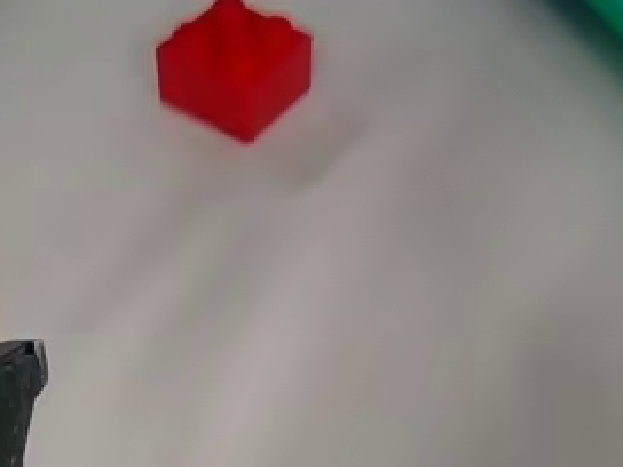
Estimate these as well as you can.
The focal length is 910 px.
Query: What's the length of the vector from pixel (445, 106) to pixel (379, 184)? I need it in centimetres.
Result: 3.9 centimetres
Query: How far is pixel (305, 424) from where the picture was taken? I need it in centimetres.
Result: 20.1 centimetres
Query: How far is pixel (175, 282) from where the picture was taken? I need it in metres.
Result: 0.231 metres
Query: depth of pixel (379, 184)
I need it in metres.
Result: 0.254 metres
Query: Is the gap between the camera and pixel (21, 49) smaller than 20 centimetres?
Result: No
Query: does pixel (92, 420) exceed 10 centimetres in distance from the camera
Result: Yes
